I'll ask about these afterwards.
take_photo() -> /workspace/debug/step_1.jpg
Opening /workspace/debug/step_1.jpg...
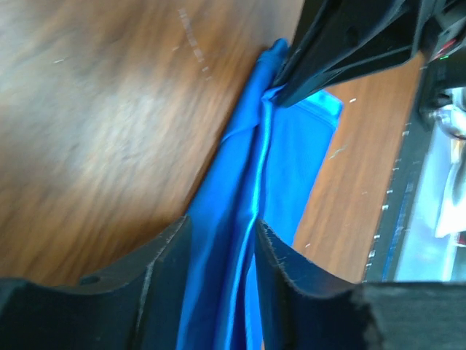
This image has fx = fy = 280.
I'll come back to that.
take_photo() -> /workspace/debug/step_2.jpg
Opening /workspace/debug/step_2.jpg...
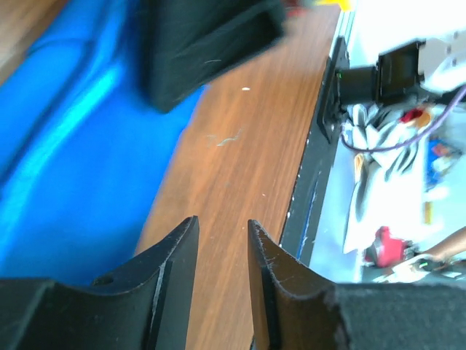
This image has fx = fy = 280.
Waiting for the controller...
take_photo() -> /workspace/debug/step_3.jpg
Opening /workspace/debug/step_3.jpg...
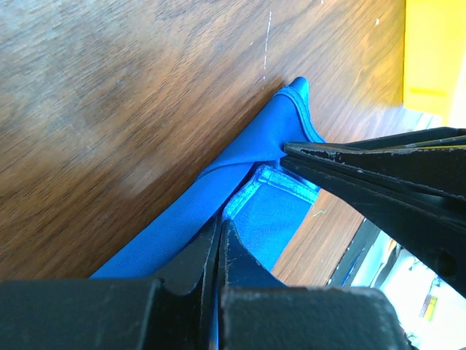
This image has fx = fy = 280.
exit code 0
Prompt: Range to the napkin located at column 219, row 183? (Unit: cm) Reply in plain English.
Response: The camera's distance to the napkin located at column 219, row 183 comes out to 13.1cm.

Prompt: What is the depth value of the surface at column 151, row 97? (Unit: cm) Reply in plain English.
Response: The surface at column 151, row 97 appears at a camera distance of 10.6cm.

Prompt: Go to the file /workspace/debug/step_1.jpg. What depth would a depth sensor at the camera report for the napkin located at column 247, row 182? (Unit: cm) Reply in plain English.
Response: The estimated depth of the napkin located at column 247, row 182 from the camera is 17.6cm.

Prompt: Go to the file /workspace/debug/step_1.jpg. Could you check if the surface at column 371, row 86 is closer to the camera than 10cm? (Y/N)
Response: N

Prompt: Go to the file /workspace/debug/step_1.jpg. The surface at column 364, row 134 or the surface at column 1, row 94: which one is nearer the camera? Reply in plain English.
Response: Of the surface at column 364, row 134 and the surface at column 1, row 94, the lower depth value goes to the surface at column 1, row 94.

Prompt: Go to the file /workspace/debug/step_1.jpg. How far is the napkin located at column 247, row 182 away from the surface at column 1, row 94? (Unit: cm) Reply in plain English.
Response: Measured in 3D, the distance from the napkin located at column 247, row 182 to the surface at column 1, row 94 is 12.2cm.

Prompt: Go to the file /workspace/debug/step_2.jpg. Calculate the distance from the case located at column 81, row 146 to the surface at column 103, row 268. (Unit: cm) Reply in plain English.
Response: The distance separating the case located at column 81, row 146 and the surface at column 103, row 268 is roughly 6.3cm.

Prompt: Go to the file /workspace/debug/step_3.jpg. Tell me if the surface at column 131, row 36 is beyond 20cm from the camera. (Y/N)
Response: N

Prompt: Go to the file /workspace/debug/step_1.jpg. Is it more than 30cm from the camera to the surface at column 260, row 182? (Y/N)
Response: N

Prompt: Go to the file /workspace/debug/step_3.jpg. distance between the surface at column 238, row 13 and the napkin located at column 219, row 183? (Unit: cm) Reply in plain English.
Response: distance from the surface at column 238, row 13 to the napkin located at column 219, row 183 is roughly 7.6cm

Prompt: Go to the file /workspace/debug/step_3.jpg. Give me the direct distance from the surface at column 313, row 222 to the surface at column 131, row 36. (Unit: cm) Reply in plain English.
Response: Straight-line distance, the surface at column 313, row 222 to the surface at column 131, row 36: 23.3cm.

